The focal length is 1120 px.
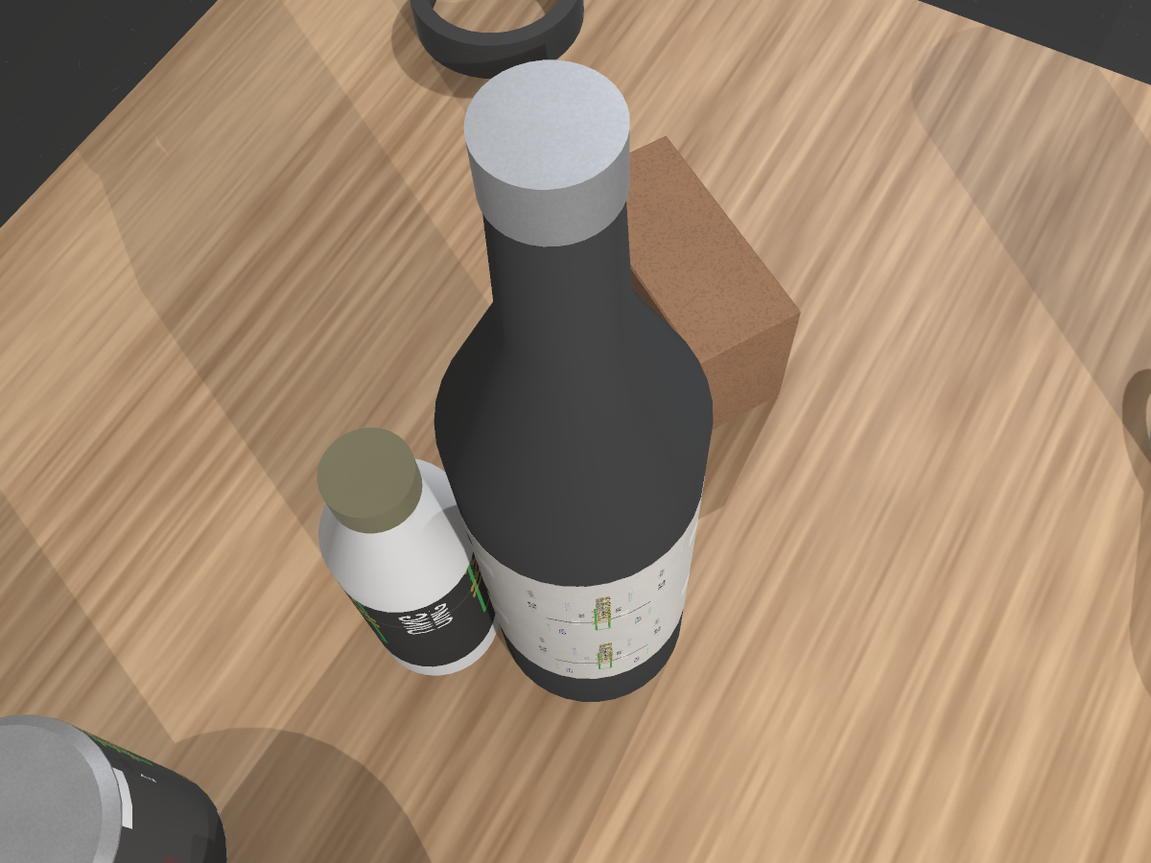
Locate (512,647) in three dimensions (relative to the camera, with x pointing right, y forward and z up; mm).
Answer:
(-24, 437, -84)

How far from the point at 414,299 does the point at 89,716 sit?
0.766ft

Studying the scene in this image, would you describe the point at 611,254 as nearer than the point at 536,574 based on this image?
Yes

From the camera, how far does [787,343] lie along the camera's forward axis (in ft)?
1.540

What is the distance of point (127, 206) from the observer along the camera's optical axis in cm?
57.6

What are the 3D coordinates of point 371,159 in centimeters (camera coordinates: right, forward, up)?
(-10.6, 58.3, 14.1)

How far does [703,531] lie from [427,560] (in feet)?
0.525

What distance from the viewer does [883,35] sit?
60.6 cm

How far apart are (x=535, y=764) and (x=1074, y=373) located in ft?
0.979

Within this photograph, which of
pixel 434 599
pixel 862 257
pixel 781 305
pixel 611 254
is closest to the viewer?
pixel 611 254

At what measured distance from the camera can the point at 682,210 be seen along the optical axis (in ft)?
1.550

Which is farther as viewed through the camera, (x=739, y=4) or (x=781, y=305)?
(x=739, y=4)

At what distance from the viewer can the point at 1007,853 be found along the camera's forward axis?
0.425m

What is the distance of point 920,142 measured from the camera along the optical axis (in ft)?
1.883

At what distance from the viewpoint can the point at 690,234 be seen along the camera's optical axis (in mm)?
467

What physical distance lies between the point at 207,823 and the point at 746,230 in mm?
357

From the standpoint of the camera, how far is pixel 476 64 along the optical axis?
1.956ft
